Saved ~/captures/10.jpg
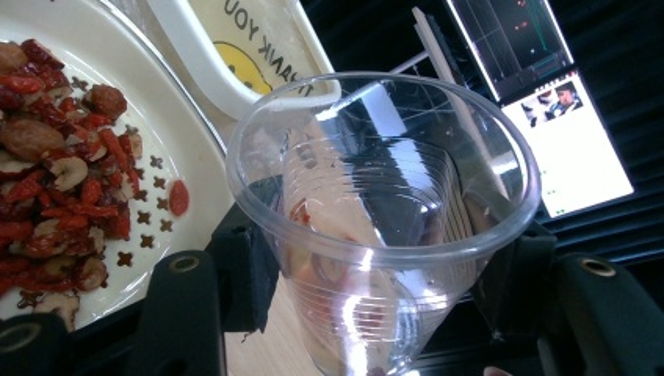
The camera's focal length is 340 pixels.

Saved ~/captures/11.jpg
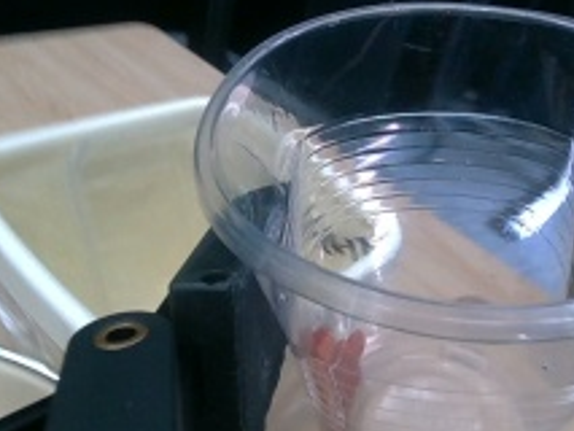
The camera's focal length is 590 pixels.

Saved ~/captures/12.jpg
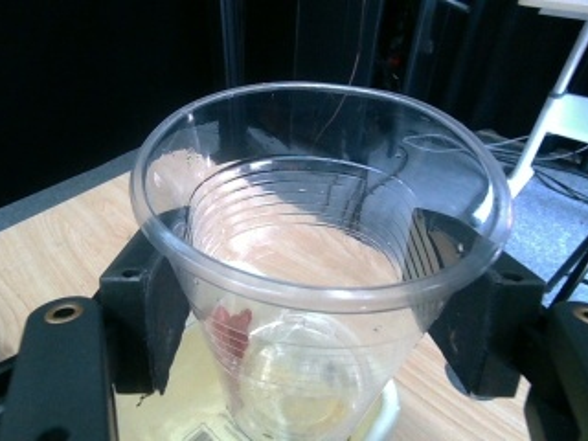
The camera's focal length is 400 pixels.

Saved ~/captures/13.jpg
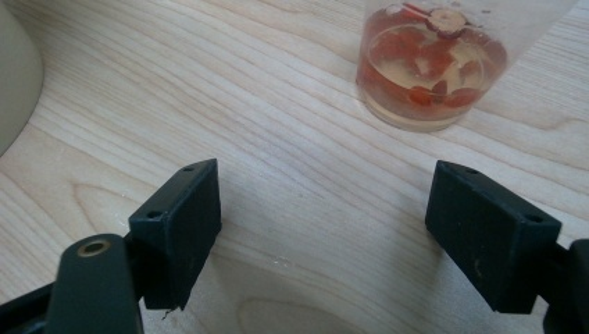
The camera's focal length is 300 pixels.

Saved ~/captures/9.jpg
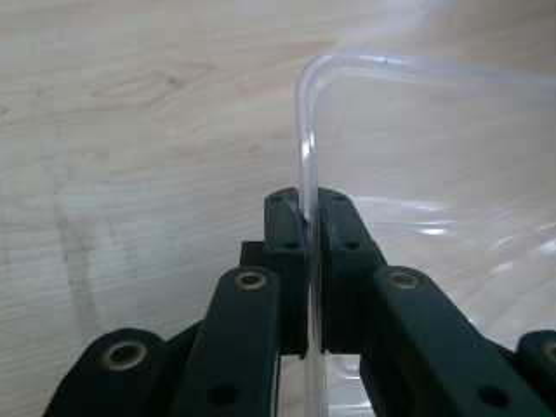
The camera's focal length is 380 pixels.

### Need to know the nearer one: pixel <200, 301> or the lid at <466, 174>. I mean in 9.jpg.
pixel <200, 301>

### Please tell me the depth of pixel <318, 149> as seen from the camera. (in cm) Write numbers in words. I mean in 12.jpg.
fourteen centimetres

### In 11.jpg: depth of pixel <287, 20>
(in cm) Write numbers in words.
one hundred fifty-nine centimetres

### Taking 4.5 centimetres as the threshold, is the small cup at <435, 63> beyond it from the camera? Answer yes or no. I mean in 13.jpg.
yes

